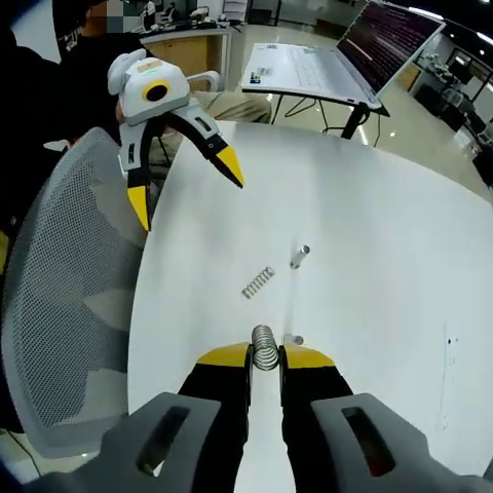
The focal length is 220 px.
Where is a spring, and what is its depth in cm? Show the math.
Pixel: (265, 276)
Opposite edges: (245, 295), (271, 269)
Size in pixels = √((271 - 245)² + (295 - 269)²) = 37 px
Real size ≈ 5.3 cm
Distance = focal length · real size / size in pixels = 220 · 5.3 / 37 = 31.5 cm
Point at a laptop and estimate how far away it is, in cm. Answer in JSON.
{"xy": [297, 66], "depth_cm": 34.1}
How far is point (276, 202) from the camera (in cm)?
36.2
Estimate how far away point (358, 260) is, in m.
0.338
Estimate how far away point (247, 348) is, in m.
0.105
